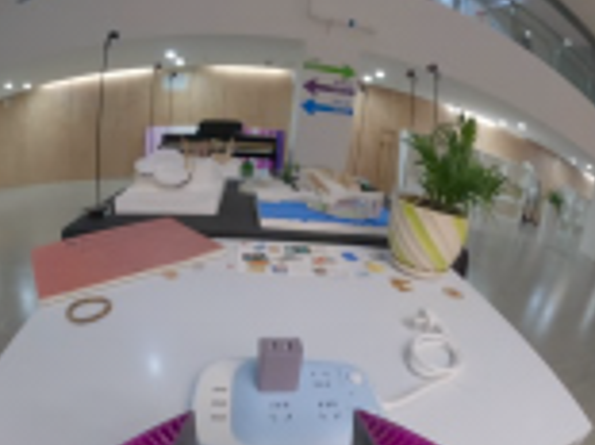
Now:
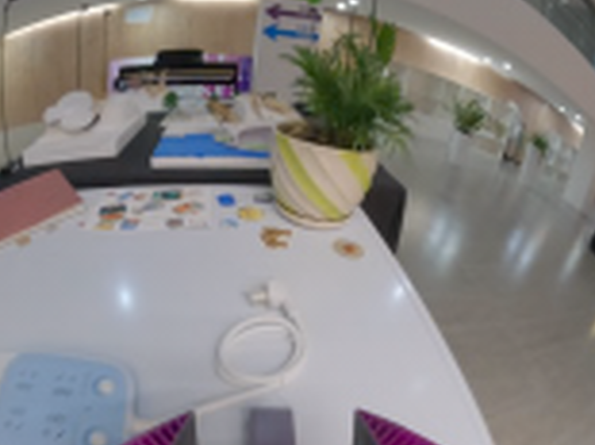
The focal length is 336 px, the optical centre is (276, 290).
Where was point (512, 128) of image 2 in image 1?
[529, 189]
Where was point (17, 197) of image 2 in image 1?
[138, 236]
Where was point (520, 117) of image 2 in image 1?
[535, 176]
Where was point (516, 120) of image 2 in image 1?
[532, 181]
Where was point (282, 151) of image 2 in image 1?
[407, 217]
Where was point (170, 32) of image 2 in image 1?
[206, 102]
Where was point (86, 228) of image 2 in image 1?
[237, 270]
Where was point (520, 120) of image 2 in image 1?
[535, 180]
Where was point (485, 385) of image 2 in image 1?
hidden
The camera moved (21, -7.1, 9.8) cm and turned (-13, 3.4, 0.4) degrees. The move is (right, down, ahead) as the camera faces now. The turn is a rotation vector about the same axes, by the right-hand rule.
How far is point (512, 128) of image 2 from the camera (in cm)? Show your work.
Match in image 1: (529, 189)
Lens distortion: too large to triangulate
Depth by eye ~ 502.7 cm
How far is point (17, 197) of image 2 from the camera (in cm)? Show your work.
Match in image 1: (138, 236)
Lens distortion: too large to triangulate
Depth by eye ~ 53.7 cm
